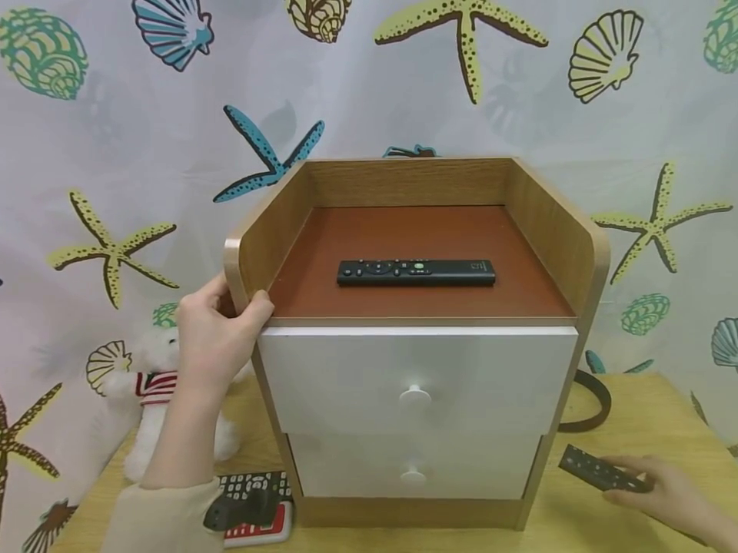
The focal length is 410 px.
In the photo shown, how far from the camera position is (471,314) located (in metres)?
0.353

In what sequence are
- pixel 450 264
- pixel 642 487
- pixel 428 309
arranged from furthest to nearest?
1. pixel 642 487
2. pixel 450 264
3. pixel 428 309

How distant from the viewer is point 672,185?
0.577 meters

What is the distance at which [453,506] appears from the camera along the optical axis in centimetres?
51.2

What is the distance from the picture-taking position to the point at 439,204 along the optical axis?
587mm

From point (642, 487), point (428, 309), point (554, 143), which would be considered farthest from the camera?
point (554, 143)

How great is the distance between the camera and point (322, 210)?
59.5 centimetres

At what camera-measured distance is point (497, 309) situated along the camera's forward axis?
1.166 feet

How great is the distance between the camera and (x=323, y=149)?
57.9cm

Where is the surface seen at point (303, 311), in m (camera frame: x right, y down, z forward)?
(-0.058, 0.035, 0.367)

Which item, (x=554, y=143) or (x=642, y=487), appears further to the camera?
(x=554, y=143)

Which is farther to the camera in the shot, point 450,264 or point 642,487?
point 642,487

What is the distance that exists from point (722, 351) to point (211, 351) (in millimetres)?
746

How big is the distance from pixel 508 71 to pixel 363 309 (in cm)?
38.8

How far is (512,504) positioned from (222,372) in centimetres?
42.0

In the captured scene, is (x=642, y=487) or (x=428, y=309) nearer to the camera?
(x=428, y=309)

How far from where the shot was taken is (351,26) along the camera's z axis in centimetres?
49.3

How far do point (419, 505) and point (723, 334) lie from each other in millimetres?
546

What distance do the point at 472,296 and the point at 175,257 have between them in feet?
1.659

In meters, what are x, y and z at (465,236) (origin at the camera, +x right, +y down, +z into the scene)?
(0.116, -0.054, 0.483)

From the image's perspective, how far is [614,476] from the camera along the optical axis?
1.587ft

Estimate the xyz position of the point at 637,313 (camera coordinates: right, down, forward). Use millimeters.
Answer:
(482, 73, 706)

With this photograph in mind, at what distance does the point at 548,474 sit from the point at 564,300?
452 mm
